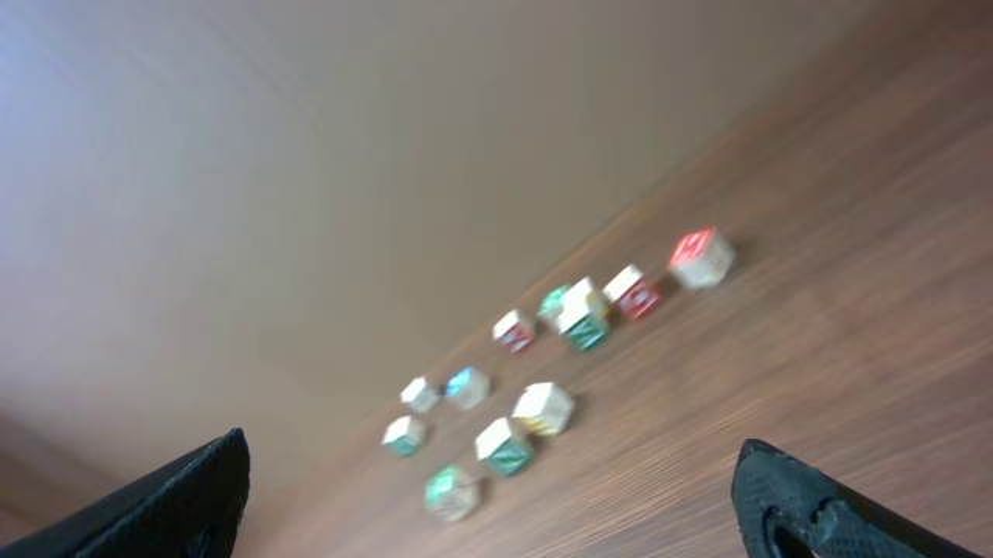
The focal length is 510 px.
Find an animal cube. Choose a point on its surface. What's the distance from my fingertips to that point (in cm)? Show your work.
Where the fingertips would meet: at (490, 462), depth ≈ 9.5 cm
Animal cube: at (702, 261), depth ≈ 38.1 cm
Ahead = object depth - fingertip depth = 38.1 - 9.5 = 28.6 cm
Right of the fingertips ≈ 16.0 cm
Down from the fingertips ≈ -4.7 cm
Total distance = √(ahead² + right² + down²) = √(28.6² + 16.0² + (-4.7)²) = 33.1 cm
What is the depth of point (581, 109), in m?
0.557
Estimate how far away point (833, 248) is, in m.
0.324
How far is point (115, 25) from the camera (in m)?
0.546
